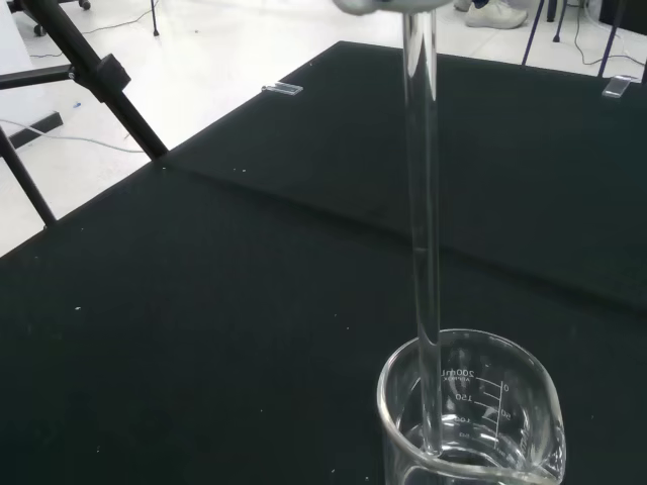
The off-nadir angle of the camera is 52 deg.
